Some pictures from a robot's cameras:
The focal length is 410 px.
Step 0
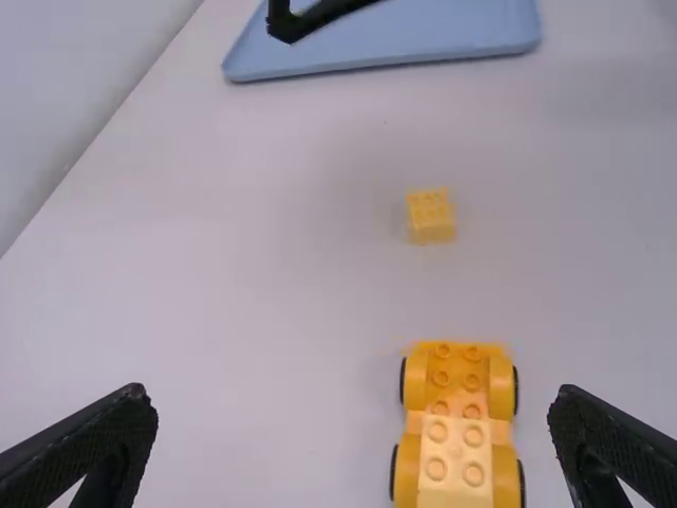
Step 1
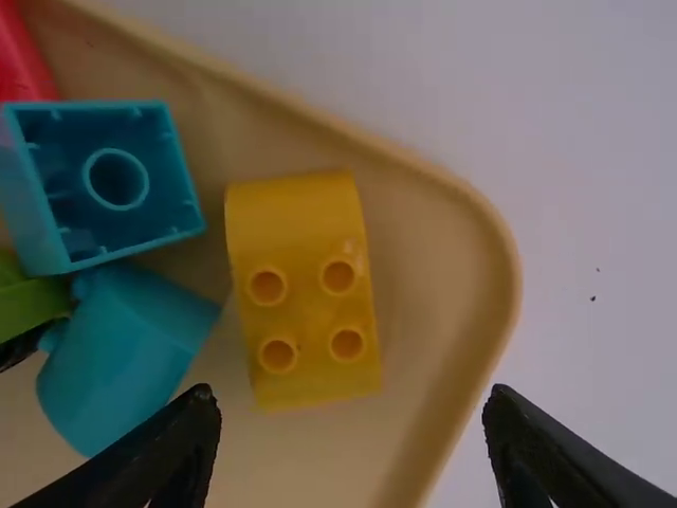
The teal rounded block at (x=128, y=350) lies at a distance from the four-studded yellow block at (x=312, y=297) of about 4.2 centimeters.
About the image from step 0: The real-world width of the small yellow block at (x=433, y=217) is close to 3.5 centimeters.
